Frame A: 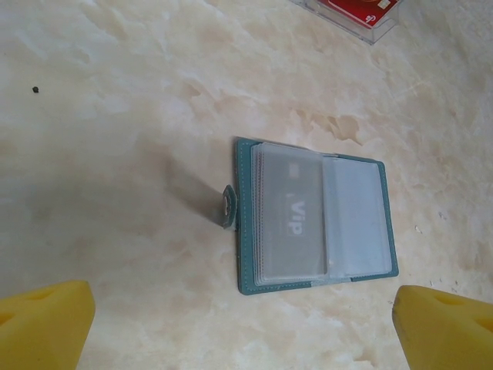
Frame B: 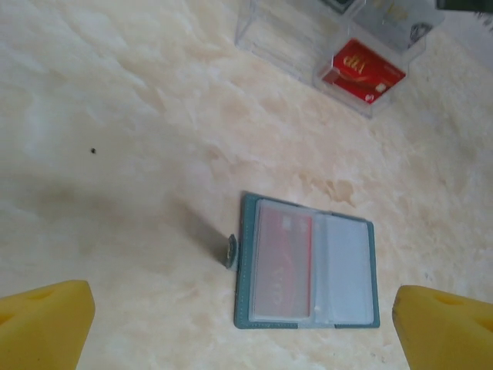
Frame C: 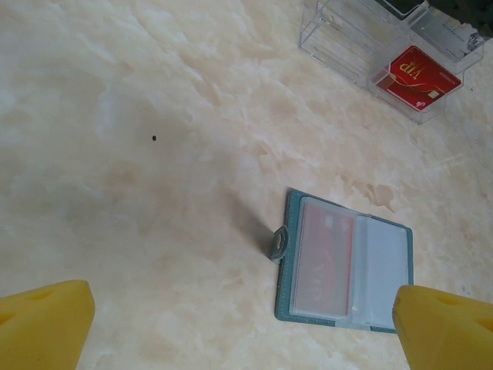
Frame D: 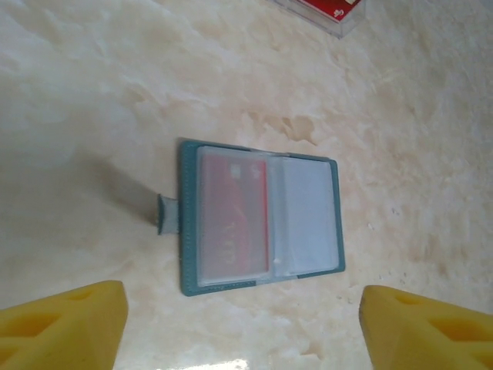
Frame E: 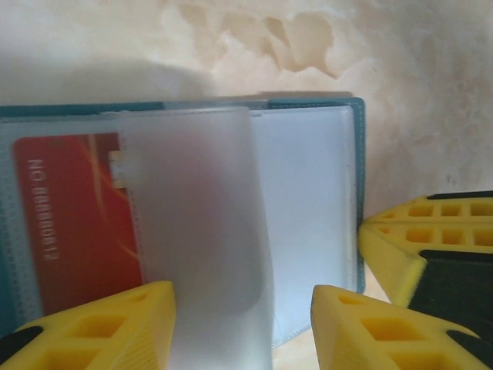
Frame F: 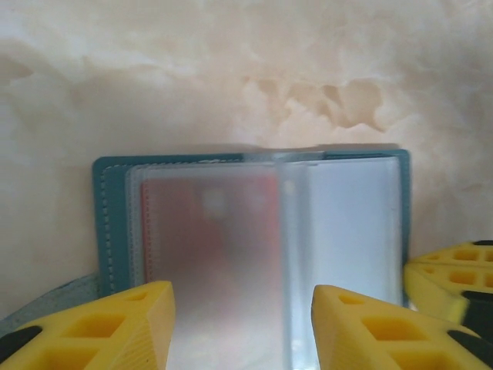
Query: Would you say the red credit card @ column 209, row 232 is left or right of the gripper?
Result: Left, I think.
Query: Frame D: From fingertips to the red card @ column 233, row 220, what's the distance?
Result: About 122 millimeters.
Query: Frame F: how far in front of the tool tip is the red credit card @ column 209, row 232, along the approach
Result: 27 millimeters ahead.
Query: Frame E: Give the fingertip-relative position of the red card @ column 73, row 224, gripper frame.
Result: 47 millimeters left, 26 millimeters up and 1 millimeter forward, gripper frame.
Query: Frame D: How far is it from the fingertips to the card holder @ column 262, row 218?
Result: Around 136 millimeters to the card holder @ column 262, row 218.
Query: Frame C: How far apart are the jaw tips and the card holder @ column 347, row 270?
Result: 190 millimeters away.
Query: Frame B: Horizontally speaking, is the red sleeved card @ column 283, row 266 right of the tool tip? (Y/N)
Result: Y
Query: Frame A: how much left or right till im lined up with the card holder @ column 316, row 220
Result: Something like 53 millimeters right.
